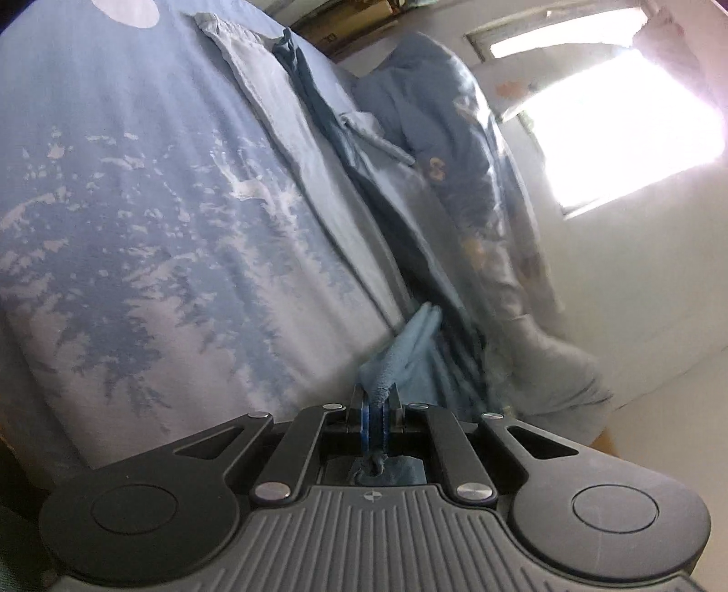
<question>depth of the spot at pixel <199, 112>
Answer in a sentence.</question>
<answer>The camera's distance to the spot at pixel <199, 112> comes out to 7.3 in.</answer>
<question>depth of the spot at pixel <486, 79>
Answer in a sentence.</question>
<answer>The camera's distance to the spot at pixel <486, 79> comes out to 40.5 in.</answer>
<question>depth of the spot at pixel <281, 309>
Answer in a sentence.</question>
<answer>The camera's distance to the spot at pixel <281, 309> comes out to 8.0 in.</answer>
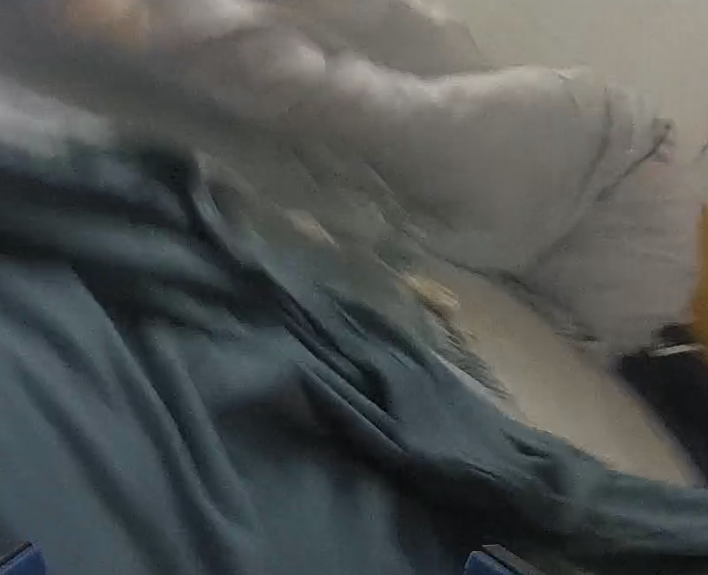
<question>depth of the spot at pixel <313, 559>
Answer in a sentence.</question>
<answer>The camera's distance to the spot at pixel <313, 559> comes out to 8.8 in.</answer>
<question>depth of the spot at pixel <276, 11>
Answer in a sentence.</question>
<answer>The camera's distance to the spot at pixel <276, 11> comes out to 31.4 in.</answer>
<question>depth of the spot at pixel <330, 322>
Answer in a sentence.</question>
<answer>The camera's distance to the spot at pixel <330, 322> comes out to 13.6 in.</answer>
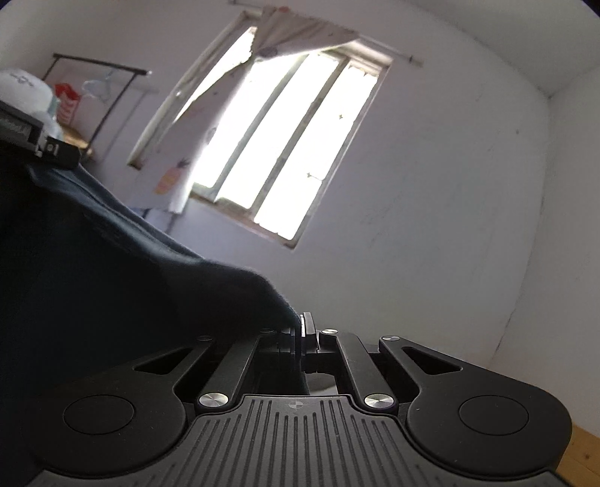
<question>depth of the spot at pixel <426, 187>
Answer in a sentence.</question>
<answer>The camera's distance to the spot at pixel <426, 187> comes out to 41.7 in.</answer>
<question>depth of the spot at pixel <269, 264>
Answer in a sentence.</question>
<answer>The camera's distance to the spot at pixel <269, 264> comes out to 42.3 in.</answer>
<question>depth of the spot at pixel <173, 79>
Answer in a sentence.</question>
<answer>The camera's distance to the spot at pixel <173, 79> comes out to 44.3 in.</answer>
